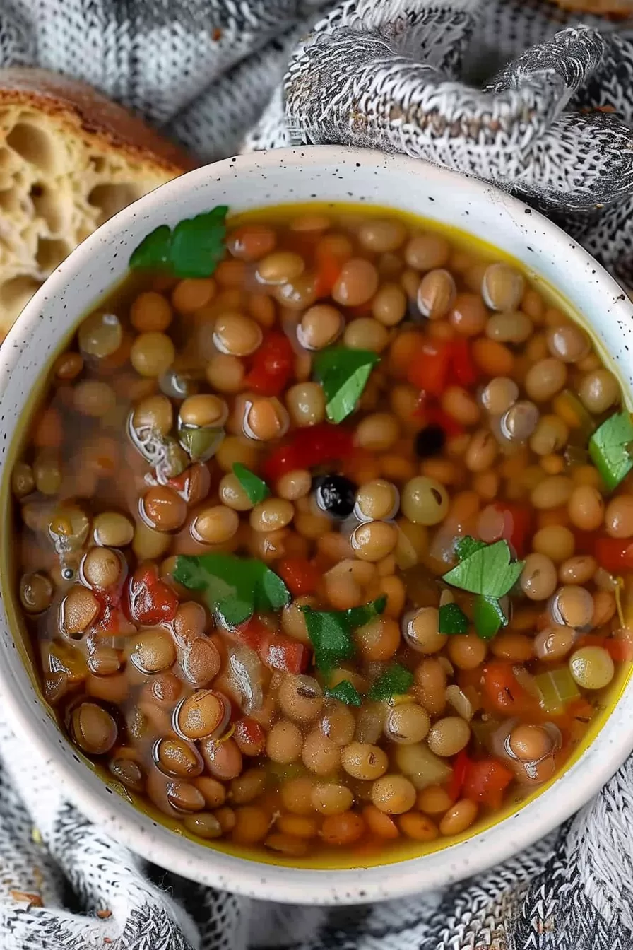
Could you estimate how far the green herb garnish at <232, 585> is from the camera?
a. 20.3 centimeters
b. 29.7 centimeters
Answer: b. 29.7 centimeters
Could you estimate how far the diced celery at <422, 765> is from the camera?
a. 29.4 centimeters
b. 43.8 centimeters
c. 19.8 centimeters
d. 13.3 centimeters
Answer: a. 29.4 centimeters
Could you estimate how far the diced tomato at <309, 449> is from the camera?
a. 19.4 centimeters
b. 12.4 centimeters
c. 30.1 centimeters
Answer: c. 30.1 centimeters
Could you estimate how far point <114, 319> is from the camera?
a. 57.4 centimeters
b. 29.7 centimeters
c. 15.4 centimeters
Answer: b. 29.7 centimeters
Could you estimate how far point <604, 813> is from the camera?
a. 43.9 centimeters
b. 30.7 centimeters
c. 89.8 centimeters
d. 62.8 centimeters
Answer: b. 30.7 centimeters
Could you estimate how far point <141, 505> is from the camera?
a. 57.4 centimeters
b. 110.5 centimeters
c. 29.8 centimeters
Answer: c. 29.8 centimeters
